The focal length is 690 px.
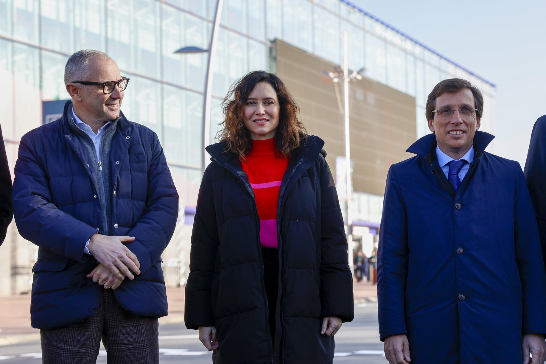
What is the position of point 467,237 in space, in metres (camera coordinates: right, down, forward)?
(0.94, 0.27, 3.34)

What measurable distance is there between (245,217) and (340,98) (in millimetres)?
48513

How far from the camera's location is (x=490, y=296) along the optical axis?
10.8 feet

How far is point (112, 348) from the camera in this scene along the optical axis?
3.41 metres

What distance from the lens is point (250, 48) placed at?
41252 mm

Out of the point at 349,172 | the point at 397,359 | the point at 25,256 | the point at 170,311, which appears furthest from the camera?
the point at 349,172

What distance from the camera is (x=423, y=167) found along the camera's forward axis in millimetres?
3595

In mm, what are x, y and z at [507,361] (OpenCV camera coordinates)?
(1090, 834, 3217)

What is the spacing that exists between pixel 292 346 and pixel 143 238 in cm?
90

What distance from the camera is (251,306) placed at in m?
3.45

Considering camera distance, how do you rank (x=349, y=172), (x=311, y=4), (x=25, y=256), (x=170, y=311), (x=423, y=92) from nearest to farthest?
(x=170, y=311) < (x=25, y=256) < (x=349, y=172) < (x=311, y=4) < (x=423, y=92)

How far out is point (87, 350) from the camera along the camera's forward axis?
333 cm

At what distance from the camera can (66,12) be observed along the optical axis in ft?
94.1

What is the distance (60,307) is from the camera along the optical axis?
10.7 feet

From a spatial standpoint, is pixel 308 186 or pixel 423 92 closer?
pixel 308 186

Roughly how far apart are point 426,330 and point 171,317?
44.8 ft

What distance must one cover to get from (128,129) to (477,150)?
1.83 m

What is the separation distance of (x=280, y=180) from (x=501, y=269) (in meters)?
1.19

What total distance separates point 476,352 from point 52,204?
213 centimetres

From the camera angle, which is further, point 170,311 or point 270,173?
point 170,311

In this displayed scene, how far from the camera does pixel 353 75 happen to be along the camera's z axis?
34838 millimetres

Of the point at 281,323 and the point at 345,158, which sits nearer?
the point at 281,323

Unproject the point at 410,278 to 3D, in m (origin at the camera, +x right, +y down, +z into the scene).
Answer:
(0.68, 0.48, 3.42)
